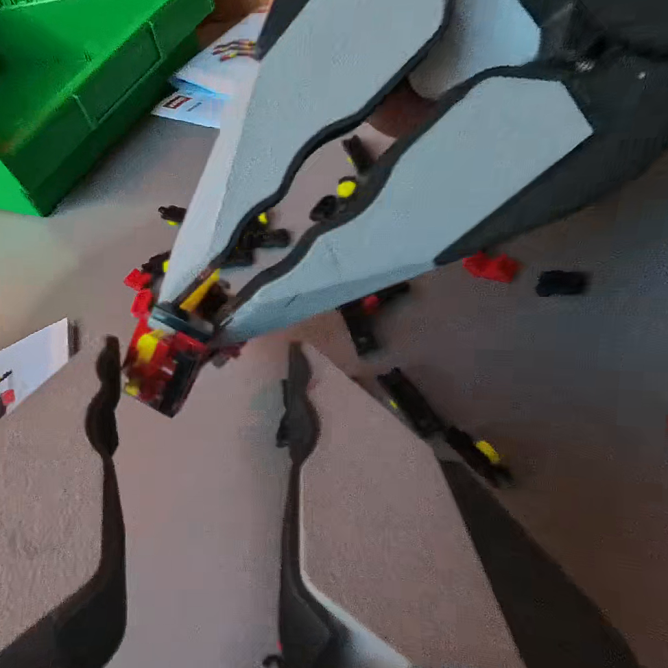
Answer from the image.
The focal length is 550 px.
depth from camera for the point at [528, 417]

0.189 m.

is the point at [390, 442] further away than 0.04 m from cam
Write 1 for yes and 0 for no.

1

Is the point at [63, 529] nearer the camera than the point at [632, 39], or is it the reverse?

The point at [63, 529].

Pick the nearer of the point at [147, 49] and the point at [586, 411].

The point at [586, 411].

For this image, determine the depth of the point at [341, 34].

0.130 m.

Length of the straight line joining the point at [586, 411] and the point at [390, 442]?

0.109 m.

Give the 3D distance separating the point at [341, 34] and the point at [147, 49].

0.286 m.

